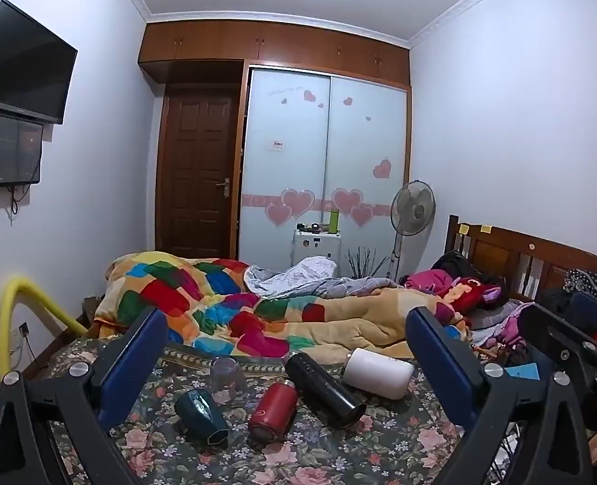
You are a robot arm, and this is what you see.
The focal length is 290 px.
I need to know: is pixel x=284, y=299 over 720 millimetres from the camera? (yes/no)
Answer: Yes
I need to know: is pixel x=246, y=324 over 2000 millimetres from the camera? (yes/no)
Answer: No
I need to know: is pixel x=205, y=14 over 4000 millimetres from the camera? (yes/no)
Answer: No
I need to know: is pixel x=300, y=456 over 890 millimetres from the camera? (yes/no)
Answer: No
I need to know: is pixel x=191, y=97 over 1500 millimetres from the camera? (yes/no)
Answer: Yes
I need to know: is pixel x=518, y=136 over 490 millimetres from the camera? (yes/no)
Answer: Yes
